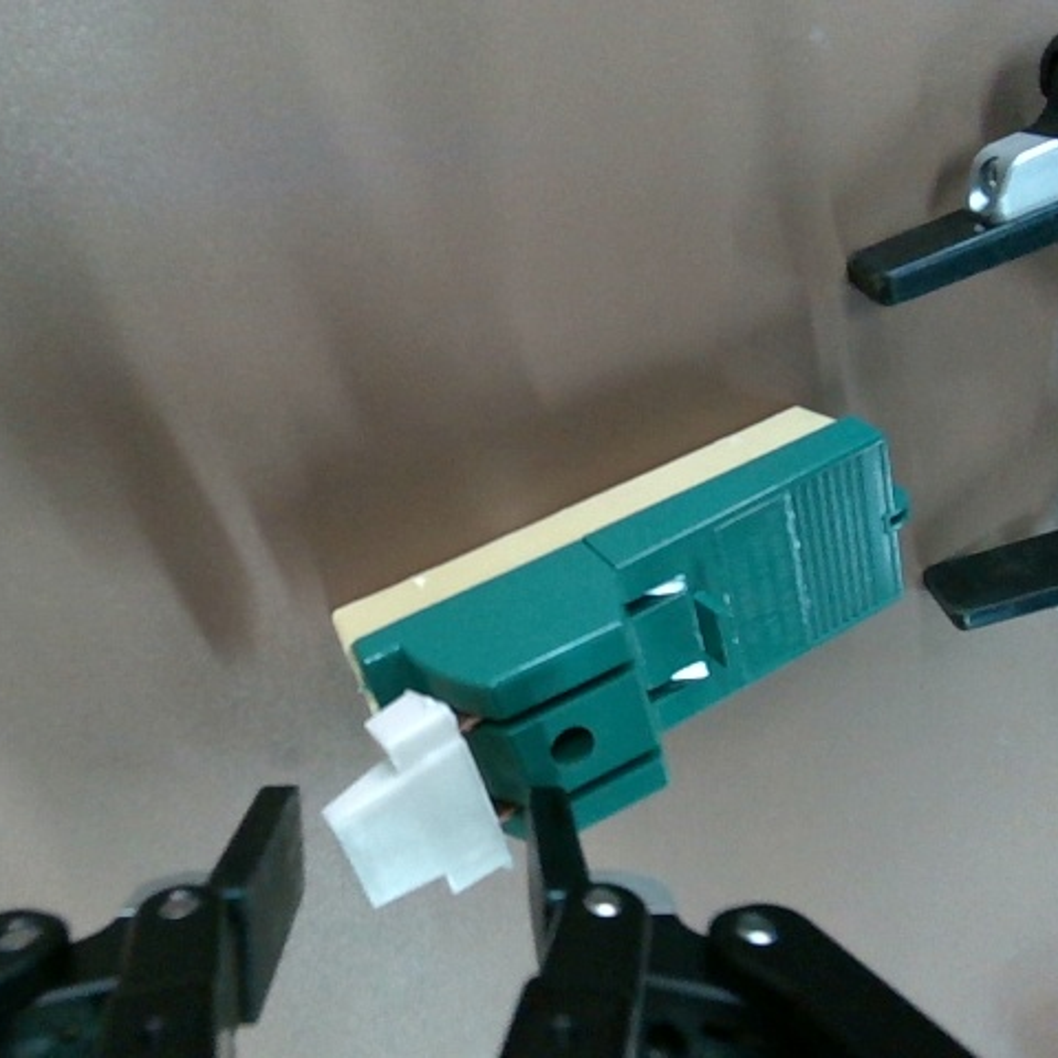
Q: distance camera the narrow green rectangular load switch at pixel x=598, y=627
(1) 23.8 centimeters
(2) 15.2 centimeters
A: 2
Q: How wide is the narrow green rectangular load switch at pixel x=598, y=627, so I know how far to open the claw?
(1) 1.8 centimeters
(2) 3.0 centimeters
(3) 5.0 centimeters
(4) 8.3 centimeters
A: 3
